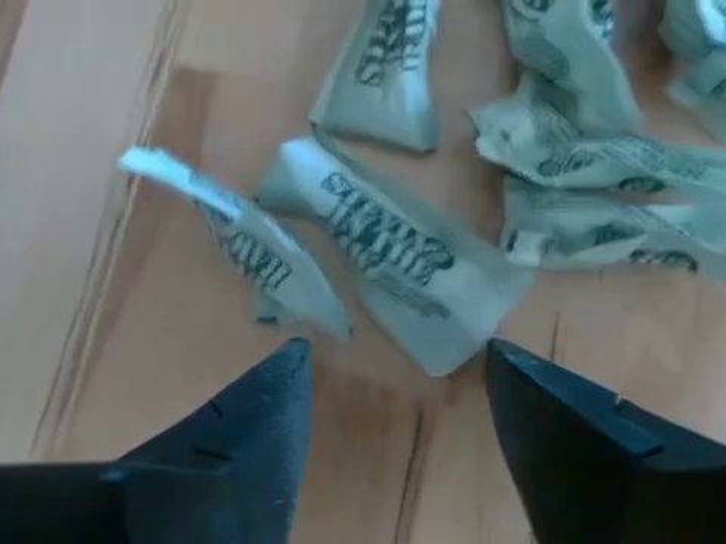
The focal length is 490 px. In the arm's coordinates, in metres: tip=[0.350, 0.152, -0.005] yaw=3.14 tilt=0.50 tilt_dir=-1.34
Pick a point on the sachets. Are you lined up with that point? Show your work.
Sachets: at (381, 248)
Where the gripper would land: (402, 356)
Error right in the image ≈ -0.004 m
Error up in the image ≈ 0.024 m
Image right, in the arm's axes = (cos(yaw), sin(yaw)) = (cos(3.14), sin(3.14)) = (-1.000, 0.002)
Image up, in the arm's axes = (-sin(yaw), cos(yaw)) = (-0.002, -1.000)
Move = error right × image right + error up × image up = -0.004 × (-1.000, 0.002) + 0.024 × (-0.002, -1.000) = (0.004, -0.024) m
Target = tip + move = (0.350, 0.152) + (0.004, -0.024) = (0.354, 0.128) m
Distance to move = √(0.004² + (-0.024)²) = 0.024 m
Lined up (within 0.02 m)? 0.024 ≥ 0.02, so no
